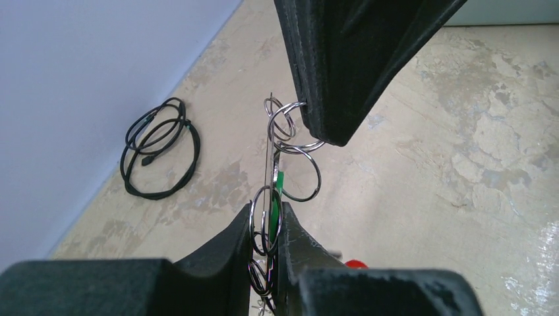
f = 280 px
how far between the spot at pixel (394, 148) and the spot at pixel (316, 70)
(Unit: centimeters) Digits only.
35.2
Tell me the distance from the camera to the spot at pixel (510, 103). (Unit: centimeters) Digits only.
37.4
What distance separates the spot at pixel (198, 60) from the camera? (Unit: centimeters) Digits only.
68.6
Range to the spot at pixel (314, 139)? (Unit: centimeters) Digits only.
45.1
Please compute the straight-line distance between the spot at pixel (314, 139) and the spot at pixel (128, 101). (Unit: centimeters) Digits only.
42.4
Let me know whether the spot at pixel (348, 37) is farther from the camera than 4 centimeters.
yes
